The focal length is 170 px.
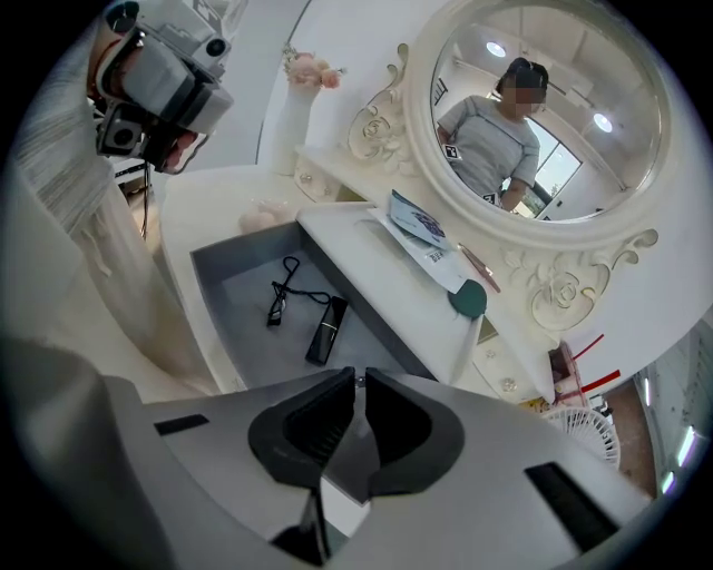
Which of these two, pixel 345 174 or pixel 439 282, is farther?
pixel 345 174

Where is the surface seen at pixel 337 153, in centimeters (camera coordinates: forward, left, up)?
(38.1, 6.0, 36.2)

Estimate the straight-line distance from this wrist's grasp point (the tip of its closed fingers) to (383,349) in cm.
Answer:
9.6

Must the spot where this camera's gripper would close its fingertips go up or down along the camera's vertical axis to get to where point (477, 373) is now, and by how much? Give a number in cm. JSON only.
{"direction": "down", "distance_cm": 10.1}

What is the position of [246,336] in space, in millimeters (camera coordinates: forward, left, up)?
(144, 111, -50)

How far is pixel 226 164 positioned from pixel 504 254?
1223mm

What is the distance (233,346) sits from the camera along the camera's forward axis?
133mm

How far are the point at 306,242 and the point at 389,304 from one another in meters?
0.14

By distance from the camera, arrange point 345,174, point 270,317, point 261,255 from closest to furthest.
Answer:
point 270,317, point 261,255, point 345,174

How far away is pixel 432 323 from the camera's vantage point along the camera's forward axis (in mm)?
167

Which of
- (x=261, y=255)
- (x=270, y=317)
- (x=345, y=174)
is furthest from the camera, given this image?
(x=345, y=174)

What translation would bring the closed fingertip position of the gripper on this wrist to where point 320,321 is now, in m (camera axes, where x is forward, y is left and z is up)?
(0.075, 0.036, 0.014)

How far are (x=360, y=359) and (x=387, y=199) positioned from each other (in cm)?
26.3

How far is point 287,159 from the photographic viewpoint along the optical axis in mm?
361

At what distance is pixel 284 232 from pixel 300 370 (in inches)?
6.06

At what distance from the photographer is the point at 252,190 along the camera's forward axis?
29.6 centimetres

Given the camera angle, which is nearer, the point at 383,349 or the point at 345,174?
the point at 383,349

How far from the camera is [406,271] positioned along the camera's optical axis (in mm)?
202

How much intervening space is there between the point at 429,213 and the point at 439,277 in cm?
20.6

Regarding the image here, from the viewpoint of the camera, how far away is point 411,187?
323 millimetres

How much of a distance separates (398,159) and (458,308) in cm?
33.1

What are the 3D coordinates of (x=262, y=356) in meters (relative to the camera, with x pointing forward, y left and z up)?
(0.139, 0.092, -0.067)

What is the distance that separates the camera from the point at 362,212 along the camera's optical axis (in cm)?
24.2

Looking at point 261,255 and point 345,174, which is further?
point 345,174

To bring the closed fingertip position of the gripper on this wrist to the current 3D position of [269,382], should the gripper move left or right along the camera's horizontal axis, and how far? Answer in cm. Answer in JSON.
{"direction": "left", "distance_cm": 7.5}

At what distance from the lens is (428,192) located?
30.5 centimetres

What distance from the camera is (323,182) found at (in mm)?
319
